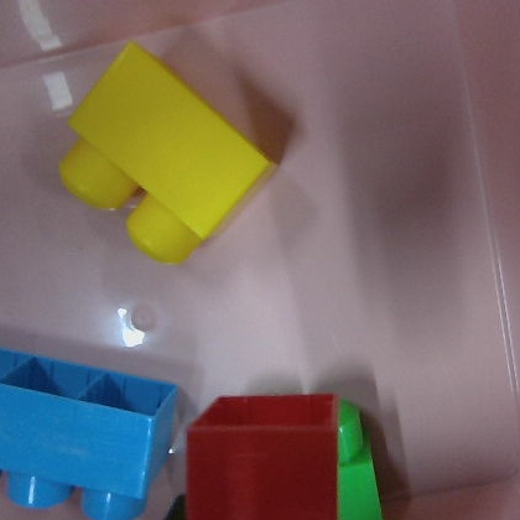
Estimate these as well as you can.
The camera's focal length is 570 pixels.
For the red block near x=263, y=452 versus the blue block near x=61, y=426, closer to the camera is the red block.
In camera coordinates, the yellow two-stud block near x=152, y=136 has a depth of 0.21 metres.
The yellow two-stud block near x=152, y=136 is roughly 0.06 metres across.
